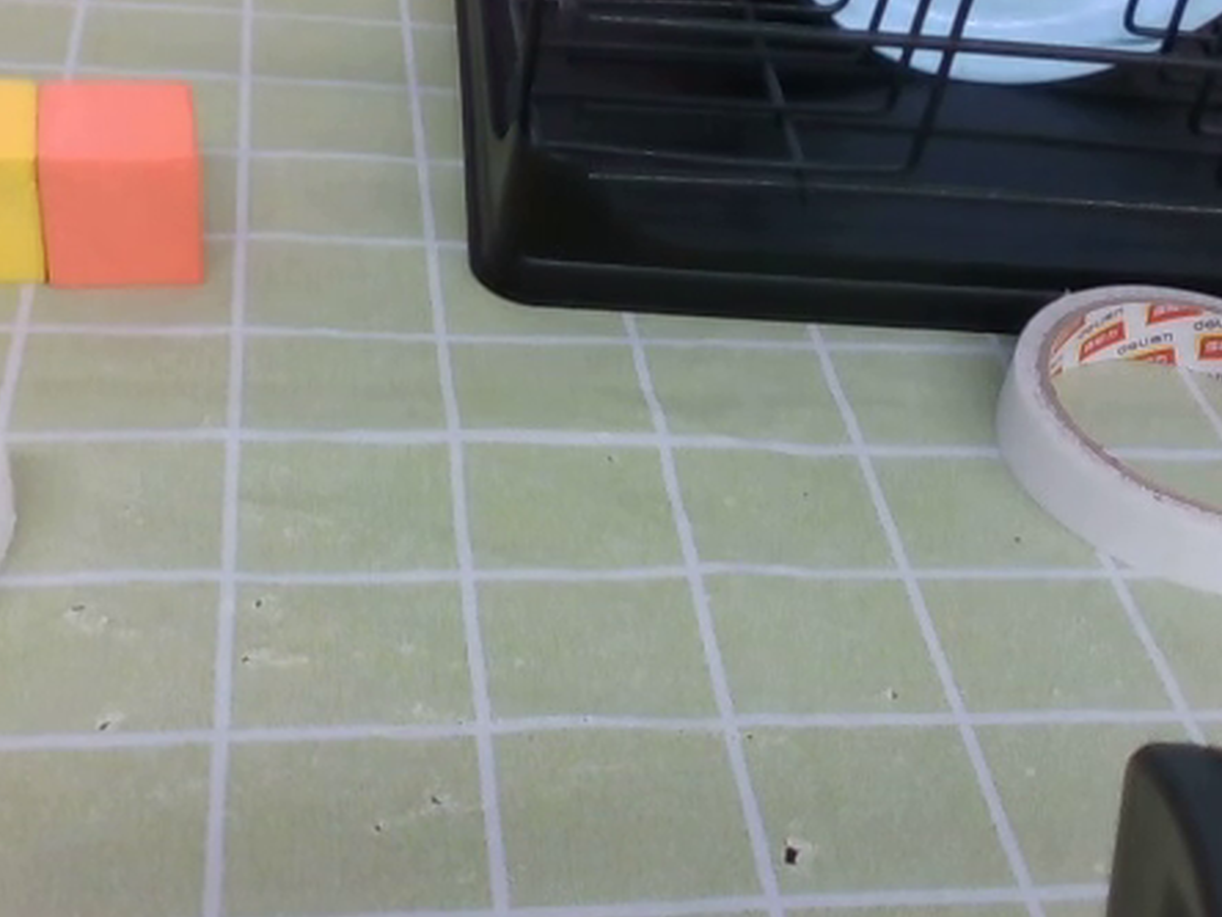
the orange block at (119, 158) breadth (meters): 0.04
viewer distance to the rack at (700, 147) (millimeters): 458
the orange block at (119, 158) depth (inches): 16
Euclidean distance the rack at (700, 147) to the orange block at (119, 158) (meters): 0.15
